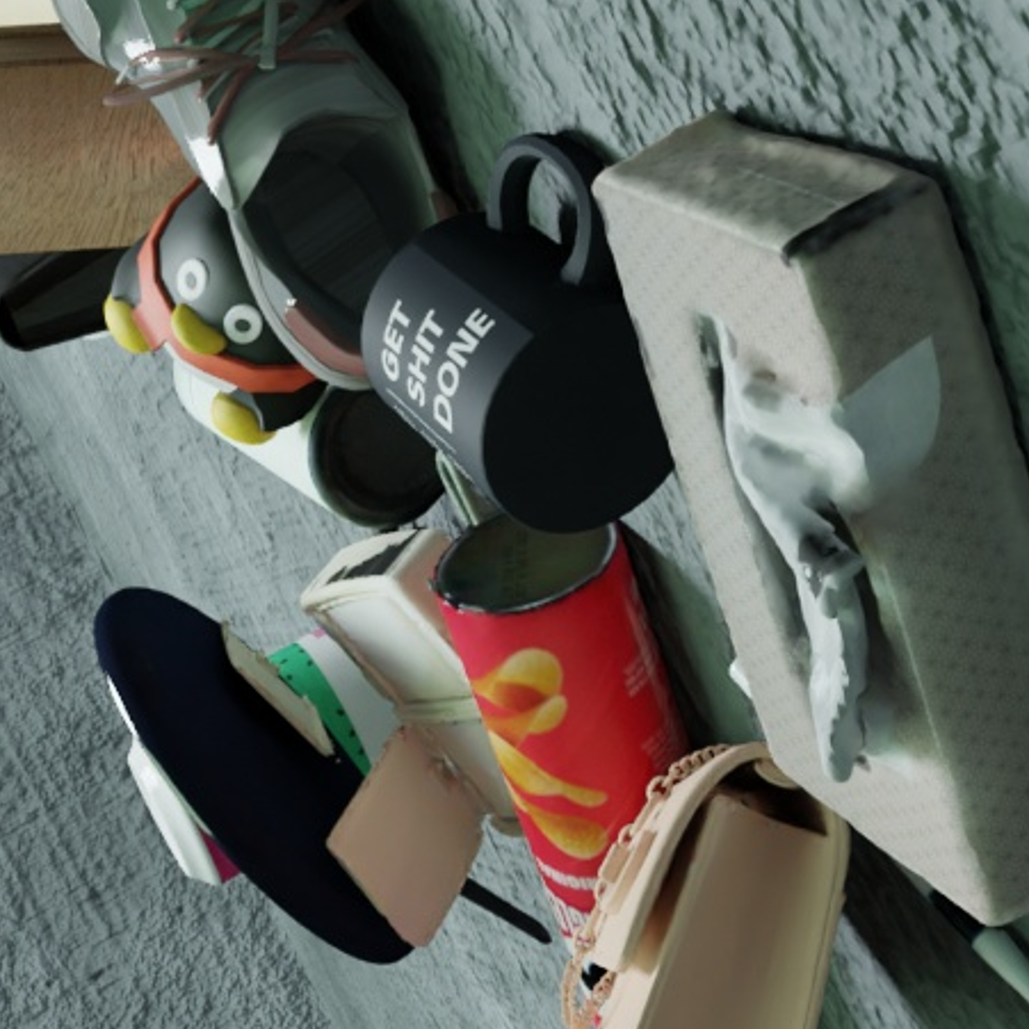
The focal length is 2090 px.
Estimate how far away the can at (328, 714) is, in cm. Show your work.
Edge pixels: (156, 832), (356, 663)
Real size parallel to the image plane: about 13.4 cm
Size in pixels = sqrt((356 - 156)^2 + (832 - 663)^2) = 262 px
Depth = focal length * real size / size in pixels = 2090 * 13.4 / 262 = 106.9 cm
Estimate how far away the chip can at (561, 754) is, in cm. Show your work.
Edge pixels: (456, 538), (590, 944)
Real size parallel to the image plane: about 15.5 cm
Size in pixels = sqrt((590 - 456)^2 + (944 - 538)^2) = 428 px
Depth = focal length * real size / size in pixels = 2090 * 15.5 / 428 = 75.7 cm
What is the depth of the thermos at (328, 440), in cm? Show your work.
Edge pixels: (174, 360), (418, 519)
Real size parallel to the image plane: about 13.2 cm
Size in pixels = sqrt((418 - 174)^2 + (519 - 360)^2) = 291 px
Depth = focal length * real size / size in pixels = 2090 * 13.2 / 291 = 94.8 cm
